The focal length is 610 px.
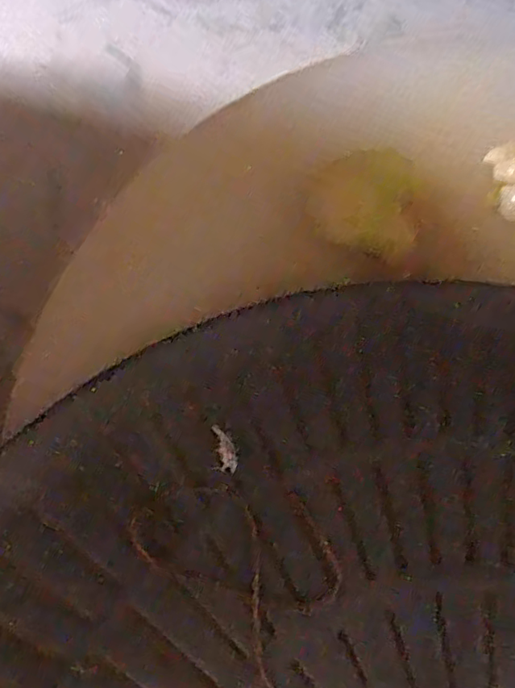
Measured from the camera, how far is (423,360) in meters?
0.239

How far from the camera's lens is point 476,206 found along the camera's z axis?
291 millimetres

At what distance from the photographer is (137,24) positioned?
41.9 cm

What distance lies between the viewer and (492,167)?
285 millimetres

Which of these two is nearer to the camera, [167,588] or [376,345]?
[167,588]

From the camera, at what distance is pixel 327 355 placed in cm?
24.1

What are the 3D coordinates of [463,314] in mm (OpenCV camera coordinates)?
(82, -12, 244)

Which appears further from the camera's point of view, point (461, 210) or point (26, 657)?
point (461, 210)

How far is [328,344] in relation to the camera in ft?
0.798

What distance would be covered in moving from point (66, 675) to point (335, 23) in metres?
0.391

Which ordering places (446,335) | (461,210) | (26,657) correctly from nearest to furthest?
(26,657), (446,335), (461,210)

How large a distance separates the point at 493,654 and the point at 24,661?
0.160 m

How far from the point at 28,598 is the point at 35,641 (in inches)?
0.56

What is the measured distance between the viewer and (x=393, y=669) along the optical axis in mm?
202

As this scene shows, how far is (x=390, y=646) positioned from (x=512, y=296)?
143 millimetres

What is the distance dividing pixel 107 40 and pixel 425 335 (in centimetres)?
30.8

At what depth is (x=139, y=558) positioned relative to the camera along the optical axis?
211 mm

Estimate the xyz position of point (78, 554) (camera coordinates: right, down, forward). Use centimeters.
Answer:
(-6.3, 7.4, 21.1)

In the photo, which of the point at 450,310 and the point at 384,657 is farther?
the point at 450,310

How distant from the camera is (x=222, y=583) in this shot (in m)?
0.209

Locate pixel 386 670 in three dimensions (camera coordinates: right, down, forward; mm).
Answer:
(44, 112, 202)

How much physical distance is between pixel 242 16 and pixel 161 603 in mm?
373

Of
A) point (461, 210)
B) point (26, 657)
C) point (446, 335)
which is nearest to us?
point (26, 657)
